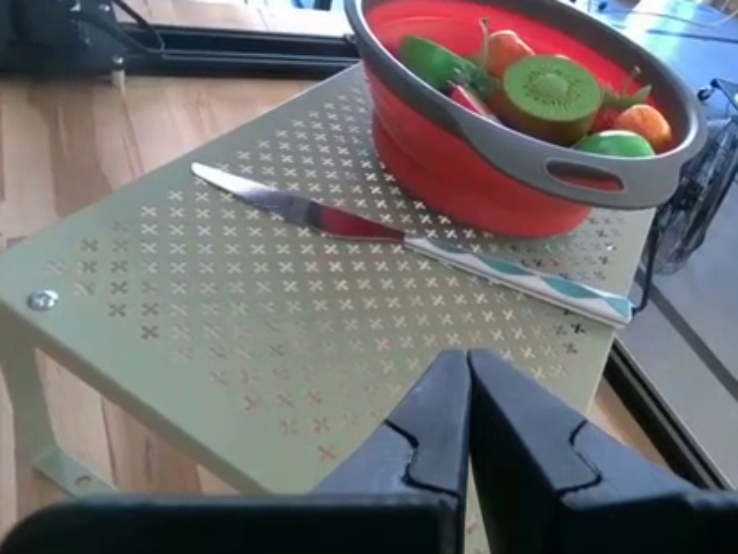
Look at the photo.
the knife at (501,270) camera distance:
28.9 centimetres
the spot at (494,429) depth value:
8.0 centimetres
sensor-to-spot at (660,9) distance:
420.5 centimetres
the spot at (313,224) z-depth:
28.2 centimetres
